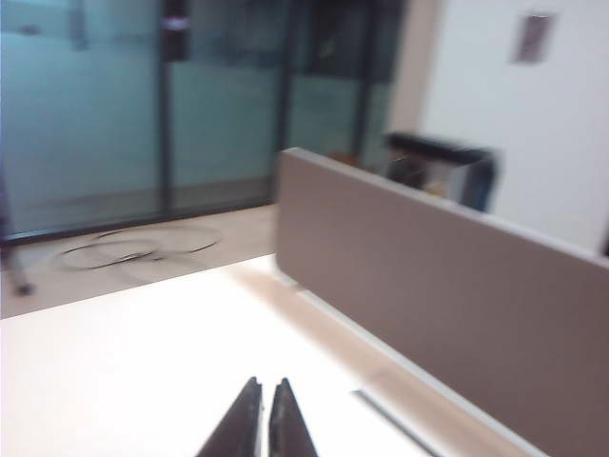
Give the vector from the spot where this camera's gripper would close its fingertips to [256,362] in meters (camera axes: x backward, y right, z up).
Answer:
(-0.706, -0.090, -0.213)

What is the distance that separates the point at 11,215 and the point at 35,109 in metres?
0.617

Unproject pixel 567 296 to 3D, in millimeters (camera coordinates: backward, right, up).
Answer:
(-579, 343, -92)

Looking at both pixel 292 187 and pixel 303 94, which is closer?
pixel 292 187

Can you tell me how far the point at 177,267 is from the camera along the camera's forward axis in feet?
7.824

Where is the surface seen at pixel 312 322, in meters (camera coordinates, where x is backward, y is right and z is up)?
(-0.941, 0.006, -0.207)

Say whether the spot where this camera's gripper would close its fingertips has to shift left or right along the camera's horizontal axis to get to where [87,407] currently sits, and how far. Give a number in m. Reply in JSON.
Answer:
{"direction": "left", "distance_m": 0.331}

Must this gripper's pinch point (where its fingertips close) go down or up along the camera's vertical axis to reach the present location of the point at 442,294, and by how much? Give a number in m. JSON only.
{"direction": "down", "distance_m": 0.076}

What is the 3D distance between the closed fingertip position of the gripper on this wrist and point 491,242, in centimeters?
61.0

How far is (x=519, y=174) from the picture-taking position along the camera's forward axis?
3.098 m

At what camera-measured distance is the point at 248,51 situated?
3.067m

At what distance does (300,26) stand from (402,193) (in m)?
2.905

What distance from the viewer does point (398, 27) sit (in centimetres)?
374.5

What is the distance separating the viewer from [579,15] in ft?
8.552

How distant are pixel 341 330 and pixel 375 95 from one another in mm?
3368

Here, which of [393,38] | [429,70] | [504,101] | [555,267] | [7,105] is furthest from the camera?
[393,38]

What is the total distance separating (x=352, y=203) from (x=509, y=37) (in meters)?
2.727

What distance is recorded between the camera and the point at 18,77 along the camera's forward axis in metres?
2.252

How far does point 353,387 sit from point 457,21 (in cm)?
312.7

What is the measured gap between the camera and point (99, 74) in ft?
8.200

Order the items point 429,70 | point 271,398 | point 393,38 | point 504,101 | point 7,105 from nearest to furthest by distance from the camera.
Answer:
point 271,398, point 7,105, point 504,101, point 429,70, point 393,38

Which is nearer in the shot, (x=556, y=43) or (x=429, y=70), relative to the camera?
(x=556, y=43)

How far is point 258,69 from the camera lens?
10.383 ft

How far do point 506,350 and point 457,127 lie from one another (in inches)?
116.36

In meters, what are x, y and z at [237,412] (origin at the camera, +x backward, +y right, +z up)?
(-0.084, -0.014, -0.036)

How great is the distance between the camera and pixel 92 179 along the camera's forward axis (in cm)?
267.8

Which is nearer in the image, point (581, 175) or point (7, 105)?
point (7, 105)
